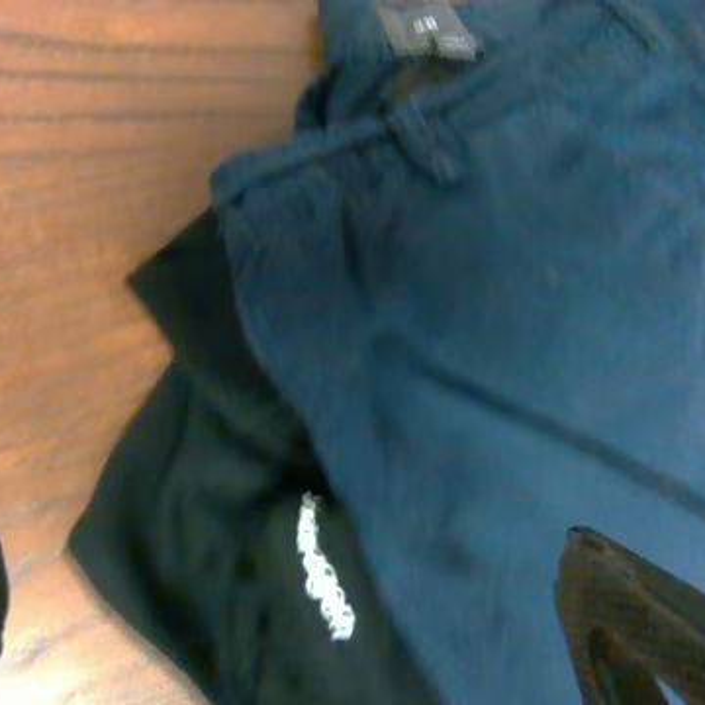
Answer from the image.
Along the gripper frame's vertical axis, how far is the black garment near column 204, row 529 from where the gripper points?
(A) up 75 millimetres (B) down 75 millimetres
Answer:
B
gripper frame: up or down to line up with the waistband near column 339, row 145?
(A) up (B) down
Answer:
A
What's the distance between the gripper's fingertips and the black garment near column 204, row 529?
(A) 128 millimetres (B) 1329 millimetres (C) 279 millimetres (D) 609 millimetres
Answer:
A
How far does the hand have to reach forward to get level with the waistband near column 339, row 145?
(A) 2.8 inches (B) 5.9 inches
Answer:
B
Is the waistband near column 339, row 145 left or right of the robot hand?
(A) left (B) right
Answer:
B
